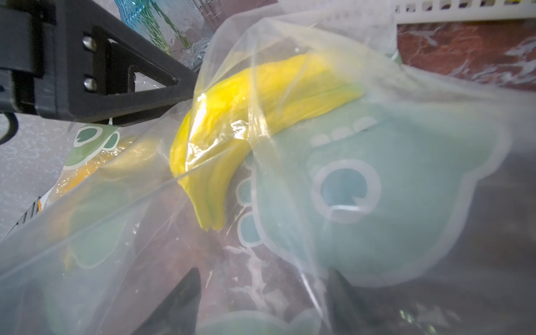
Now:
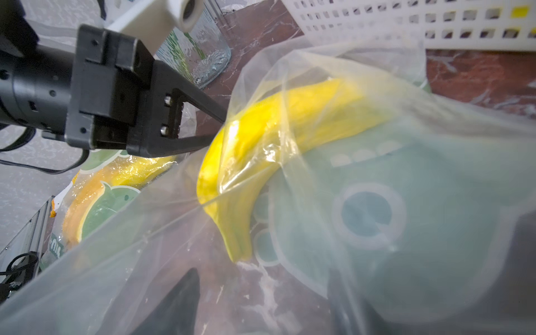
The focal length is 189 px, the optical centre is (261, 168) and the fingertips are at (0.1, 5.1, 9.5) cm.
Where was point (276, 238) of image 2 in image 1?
[258, 220]
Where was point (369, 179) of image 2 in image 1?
[347, 156]
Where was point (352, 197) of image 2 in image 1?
[330, 174]
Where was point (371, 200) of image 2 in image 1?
[348, 175]
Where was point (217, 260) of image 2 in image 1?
[205, 246]
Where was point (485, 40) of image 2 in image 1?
[463, 10]
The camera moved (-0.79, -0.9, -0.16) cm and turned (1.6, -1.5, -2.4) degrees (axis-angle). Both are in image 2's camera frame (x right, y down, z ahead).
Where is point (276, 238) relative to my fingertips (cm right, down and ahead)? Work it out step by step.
Match in image 1: (258, 220)
Lens distortion: small, but non-square pixels can throw off triangulation
Estimated depth: about 14.6 cm
Right of the camera: about 1.1 cm
Down from the camera: about 5.0 cm
Offset = (right, down, depth) - fingertips = (1.1, 5.0, 14.6) - (0.1, 5.1, 9.5) = (1.0, -0.1, 5.1) cm
Is that point where the fingertips would close? no
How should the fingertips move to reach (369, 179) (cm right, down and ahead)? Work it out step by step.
Match in image 1: (347, 156)
Lens distortion: small, but non-square pixels can throw off triangulation
Estimated depth: about 12.7 cm
Right of the camera = (x - centre x) * depth / focal length = (369 - 261) * 12.7 / 189 = 7.3 cm
Down from the camera = (y - centre y) * depth / focal length = (179 - 168) * 12.7 / 189 = 0.7 cm
Offset = (right, down, depth) - fingertips = (7.3, 0.7, 12.7) - (0.1, 5.1, 9.5) = (7.2, -4.4, 3.2) cm
Is that point where the fingertips would close? no
